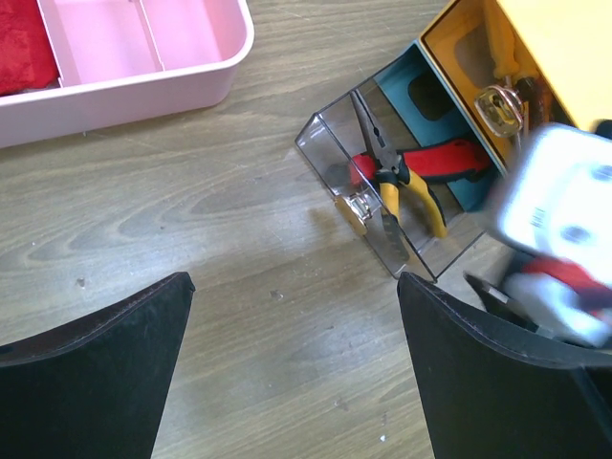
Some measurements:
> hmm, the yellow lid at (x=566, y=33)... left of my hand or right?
right
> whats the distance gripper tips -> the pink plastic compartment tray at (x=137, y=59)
262 millimeters
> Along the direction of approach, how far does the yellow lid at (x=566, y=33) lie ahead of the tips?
178 millimeters
